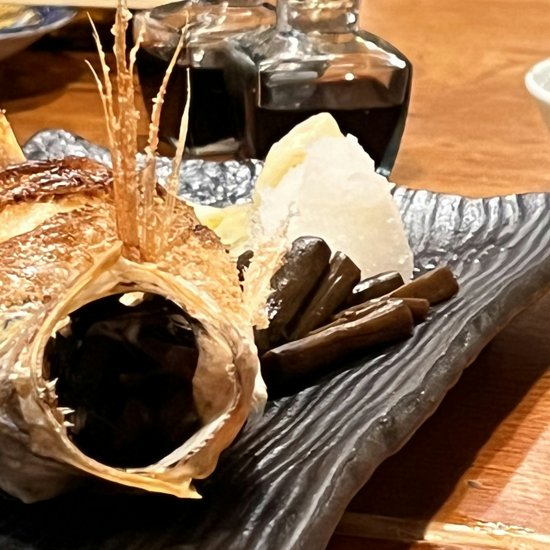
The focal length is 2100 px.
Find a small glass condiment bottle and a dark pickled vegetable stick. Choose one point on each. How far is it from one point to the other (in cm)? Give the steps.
Small glass condiment bottle: at (211, 32), depth: about 76.4 cm
Dark pickled vegetable stick: at (335, 345), depth: about 60.2 cm
Gap in the image plane: about 10.9 cm
Depth gap = 76.4 - 60.2 = 16.2 cm
Distance = sqrt(gap in the image plane^2 + depth gap^2) = sqrt(10.9^2 + 16.2^2) = 19.5 cm
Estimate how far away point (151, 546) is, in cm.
52.4
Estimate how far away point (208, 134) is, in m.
0.771
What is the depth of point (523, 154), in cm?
79.4
